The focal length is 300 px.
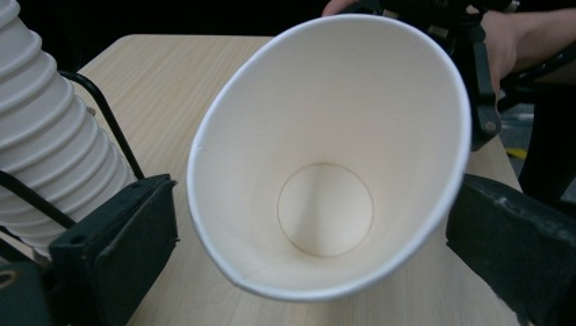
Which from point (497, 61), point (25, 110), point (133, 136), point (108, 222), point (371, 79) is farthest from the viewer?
point (133, 136)

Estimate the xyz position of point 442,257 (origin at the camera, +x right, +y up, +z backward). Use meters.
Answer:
(0.120, -0.073, -0.229)

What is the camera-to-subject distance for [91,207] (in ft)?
0.658

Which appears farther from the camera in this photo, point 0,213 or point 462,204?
point 0,213

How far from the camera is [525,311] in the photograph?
61 millimetres

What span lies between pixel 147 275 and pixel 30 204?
0.144 metres

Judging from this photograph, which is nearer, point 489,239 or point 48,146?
point 489,239

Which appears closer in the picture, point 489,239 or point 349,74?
point 489,239

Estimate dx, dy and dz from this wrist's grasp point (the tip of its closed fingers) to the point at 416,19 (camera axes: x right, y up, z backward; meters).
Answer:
(0.063, 0.089, -0.052)

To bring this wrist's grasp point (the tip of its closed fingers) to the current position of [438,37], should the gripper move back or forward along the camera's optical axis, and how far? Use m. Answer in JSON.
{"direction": "forward", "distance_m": 0.050}

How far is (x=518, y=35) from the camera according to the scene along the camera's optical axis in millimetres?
220

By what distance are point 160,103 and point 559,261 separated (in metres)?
0.415

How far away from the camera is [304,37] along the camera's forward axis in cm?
9.9

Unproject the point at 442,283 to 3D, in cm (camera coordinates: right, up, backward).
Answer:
(11.3, -8.8, -21.6)

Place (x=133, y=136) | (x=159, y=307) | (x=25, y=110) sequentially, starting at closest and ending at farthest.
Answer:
(x=25, y=110) < (x=159, y=307) < (x=133, y=136)

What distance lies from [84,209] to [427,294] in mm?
246

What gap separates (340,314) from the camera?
0.670ft

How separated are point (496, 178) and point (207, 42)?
0.472 meters

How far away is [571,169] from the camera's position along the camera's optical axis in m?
0.441

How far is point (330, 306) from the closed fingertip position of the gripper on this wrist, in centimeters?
13.5

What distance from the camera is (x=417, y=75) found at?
0.088 m

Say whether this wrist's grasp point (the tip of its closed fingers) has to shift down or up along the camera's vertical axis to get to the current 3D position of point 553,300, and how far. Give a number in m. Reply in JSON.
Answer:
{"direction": "down", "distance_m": 0.018}

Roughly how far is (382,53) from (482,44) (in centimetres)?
10.4

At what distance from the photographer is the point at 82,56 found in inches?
54.96

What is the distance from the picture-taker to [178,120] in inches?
14.39

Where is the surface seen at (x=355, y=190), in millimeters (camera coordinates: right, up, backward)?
(26, -11, -116)

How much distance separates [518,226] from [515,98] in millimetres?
407
